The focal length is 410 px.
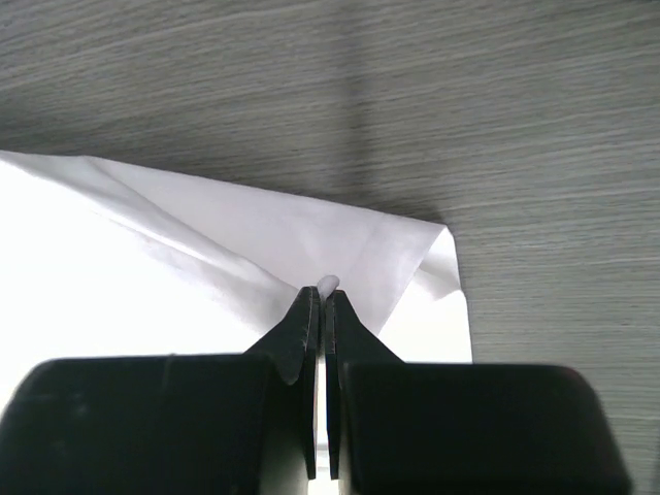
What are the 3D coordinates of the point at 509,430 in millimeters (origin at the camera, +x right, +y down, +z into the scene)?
(14, 14, 31)

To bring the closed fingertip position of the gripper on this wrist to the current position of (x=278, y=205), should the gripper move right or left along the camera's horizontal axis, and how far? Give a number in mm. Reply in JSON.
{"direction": "left", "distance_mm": 24}

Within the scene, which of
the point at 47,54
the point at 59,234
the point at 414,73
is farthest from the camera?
the point at 59,234

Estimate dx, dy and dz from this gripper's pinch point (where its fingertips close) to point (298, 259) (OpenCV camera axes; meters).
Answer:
(-0.015, -0.011, 0.070)

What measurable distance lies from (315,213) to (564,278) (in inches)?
4.88

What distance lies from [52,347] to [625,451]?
14.33 inches

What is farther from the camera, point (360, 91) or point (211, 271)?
point (211, 271)

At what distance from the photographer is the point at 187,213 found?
220mm

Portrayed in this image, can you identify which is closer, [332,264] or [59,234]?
[332,264]

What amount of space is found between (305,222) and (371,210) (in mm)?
36

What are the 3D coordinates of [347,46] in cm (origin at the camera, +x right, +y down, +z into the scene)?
(0.7, -8.6, 17.2)

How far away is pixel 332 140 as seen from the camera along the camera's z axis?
187 millimetres

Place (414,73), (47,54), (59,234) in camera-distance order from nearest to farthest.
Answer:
(414,73) < (47,54) < (59,234)

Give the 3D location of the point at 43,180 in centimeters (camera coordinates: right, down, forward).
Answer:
(-16.6, -3.8, 23.0)

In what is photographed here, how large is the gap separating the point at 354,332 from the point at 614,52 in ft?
0.50

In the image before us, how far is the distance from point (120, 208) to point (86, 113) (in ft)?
0.17

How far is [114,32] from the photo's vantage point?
19.0 cm

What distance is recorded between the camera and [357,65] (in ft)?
0.57

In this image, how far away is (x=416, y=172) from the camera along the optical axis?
0.18 metres

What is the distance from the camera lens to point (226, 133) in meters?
0.20

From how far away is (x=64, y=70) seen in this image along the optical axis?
20.1 cm

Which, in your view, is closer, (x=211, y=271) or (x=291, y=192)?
(x=291, y=192)

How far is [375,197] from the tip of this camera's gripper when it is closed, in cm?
6.5

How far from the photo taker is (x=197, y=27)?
0.18m

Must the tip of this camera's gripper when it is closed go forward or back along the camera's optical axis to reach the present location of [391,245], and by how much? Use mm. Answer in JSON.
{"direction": "forward", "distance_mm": 54}

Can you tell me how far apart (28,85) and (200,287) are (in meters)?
0.14

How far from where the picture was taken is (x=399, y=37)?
0.17m
